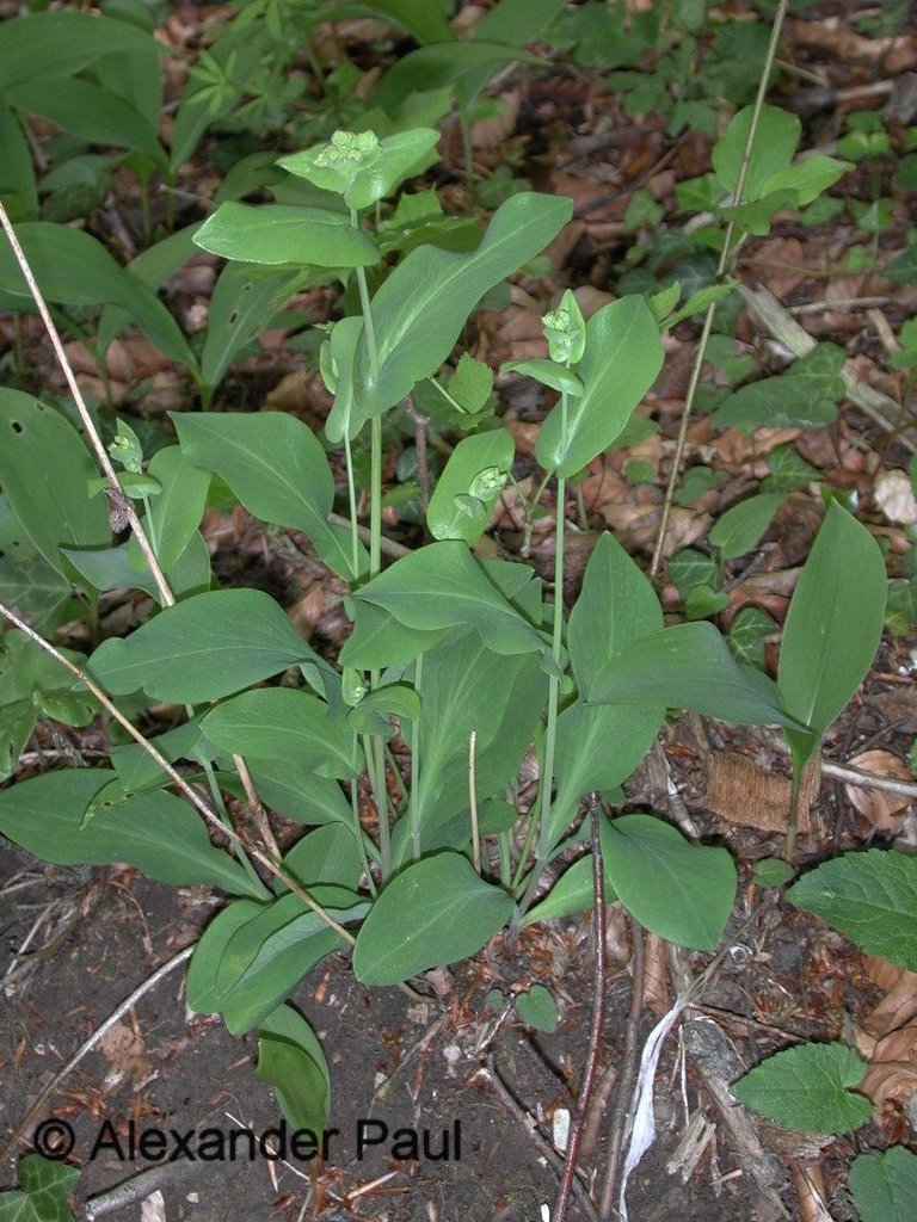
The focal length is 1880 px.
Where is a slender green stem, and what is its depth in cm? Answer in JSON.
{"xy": [414, 769], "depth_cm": 89.4}
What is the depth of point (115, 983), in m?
1.005
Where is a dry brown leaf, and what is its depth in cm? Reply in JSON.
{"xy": [756, 794], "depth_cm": 102.8}
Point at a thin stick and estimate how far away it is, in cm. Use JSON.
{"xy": [473, 800], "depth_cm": 89.4}
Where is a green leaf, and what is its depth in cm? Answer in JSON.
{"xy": [441, 303], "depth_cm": 82.0}
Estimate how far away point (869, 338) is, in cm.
129.6
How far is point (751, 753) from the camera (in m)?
1.067
